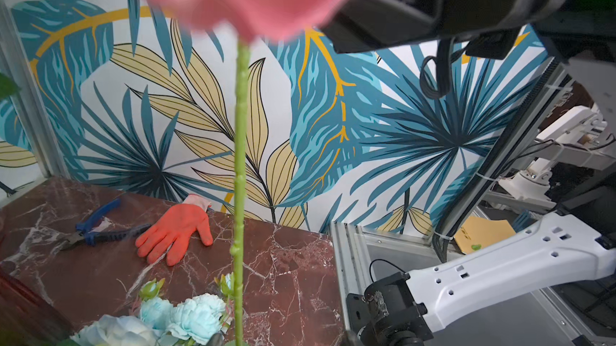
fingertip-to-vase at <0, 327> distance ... 31.4 centimetres.
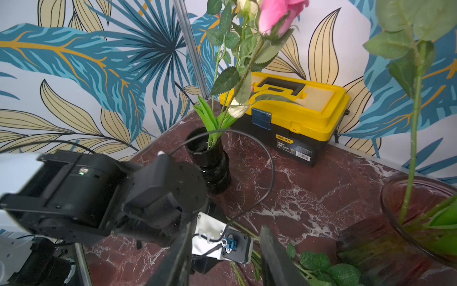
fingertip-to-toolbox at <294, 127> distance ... 38.5 centimetres.
